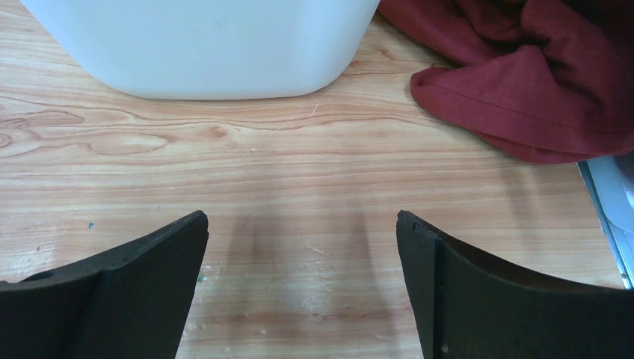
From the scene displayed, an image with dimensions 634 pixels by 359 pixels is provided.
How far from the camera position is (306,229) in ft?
0.62

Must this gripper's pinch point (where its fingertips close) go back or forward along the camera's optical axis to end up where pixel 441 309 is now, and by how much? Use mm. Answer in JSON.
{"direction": "back", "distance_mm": 51}

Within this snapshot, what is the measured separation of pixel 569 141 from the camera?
199mm

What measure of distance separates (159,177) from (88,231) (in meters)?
0.04

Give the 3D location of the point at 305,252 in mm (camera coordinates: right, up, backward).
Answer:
(-5, -43, -185)

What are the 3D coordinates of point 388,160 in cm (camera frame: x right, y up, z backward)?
(5.0, 1.2, -21.5)

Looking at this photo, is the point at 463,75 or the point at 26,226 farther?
the point at 463,75

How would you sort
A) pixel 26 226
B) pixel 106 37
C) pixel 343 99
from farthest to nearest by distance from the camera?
pixel 343 99 > pixel 26 226 > pixel 106 37

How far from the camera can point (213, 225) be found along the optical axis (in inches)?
7.19

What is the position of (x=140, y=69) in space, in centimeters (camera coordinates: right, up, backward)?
(-9.0, 5.7, -16.6)

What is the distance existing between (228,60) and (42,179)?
12.4cm

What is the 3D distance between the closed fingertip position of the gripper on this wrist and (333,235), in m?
0.05

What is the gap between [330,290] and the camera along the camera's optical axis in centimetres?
18.0

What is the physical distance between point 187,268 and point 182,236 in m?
0.01

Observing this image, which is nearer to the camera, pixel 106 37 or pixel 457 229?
pixel 106 37

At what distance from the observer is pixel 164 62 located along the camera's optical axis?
0.16 metres

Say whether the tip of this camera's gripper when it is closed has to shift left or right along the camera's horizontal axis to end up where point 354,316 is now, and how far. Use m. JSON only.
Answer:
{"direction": "right", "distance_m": 0.028}

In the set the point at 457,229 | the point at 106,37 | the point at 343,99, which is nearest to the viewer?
the point at 106,37

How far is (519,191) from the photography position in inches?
8.78

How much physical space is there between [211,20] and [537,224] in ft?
0.77

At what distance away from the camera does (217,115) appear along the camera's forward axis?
0.21 m

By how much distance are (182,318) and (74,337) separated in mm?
58

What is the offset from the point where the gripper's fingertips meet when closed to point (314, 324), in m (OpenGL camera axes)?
(0.006, -0.059, -0.023)

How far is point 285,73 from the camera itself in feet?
0.61

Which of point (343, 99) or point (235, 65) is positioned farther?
point (343, 99)

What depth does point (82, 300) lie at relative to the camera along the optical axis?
6.9cm

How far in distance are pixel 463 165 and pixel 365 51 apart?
0.11 metres
